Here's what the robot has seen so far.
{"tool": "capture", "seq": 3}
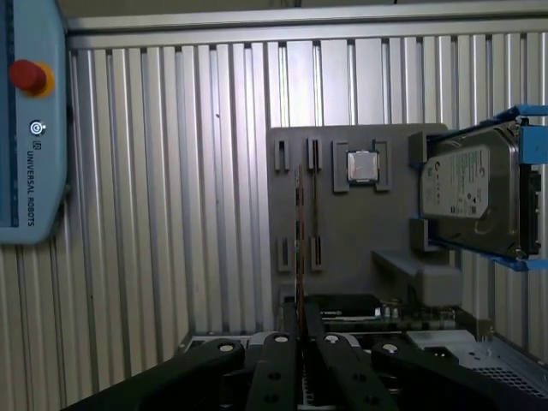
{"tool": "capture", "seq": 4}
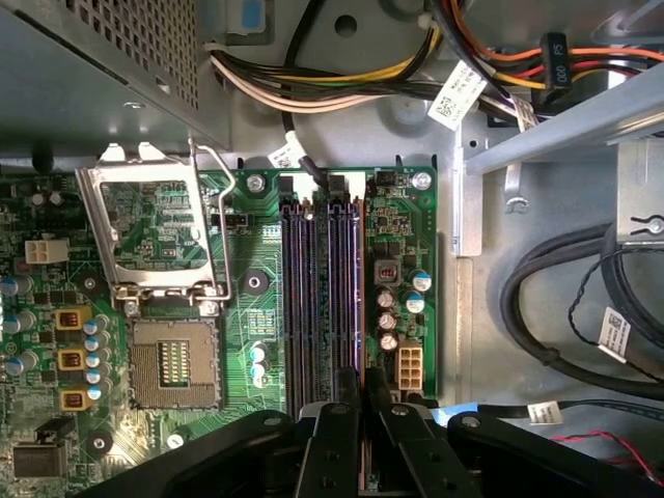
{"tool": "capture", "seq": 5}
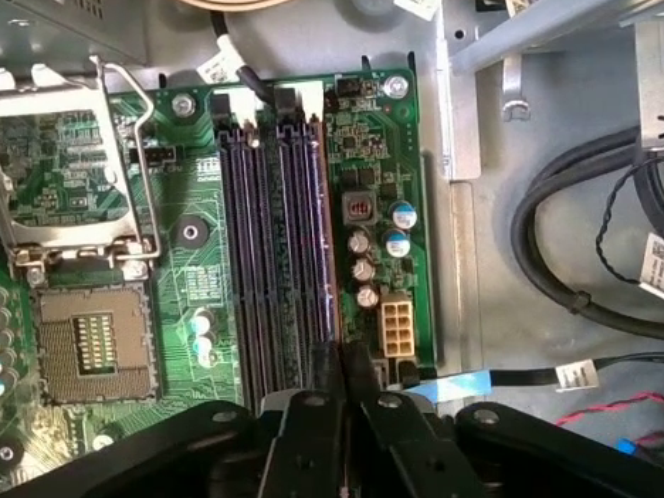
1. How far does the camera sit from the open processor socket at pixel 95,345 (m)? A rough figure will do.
approximately 0.20 m
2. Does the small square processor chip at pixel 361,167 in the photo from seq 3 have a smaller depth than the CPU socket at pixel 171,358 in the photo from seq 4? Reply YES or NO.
NO
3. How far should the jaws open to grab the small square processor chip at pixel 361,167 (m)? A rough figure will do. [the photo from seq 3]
approximately 0.03 m
